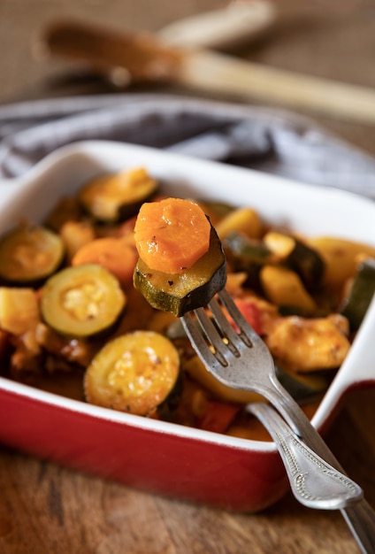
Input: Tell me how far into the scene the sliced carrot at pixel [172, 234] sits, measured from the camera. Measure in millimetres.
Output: 406
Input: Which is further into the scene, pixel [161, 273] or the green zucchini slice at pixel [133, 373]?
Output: green zucchini slice at pixel [133, 373]
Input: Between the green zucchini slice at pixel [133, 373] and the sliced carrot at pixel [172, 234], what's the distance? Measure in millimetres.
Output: 98
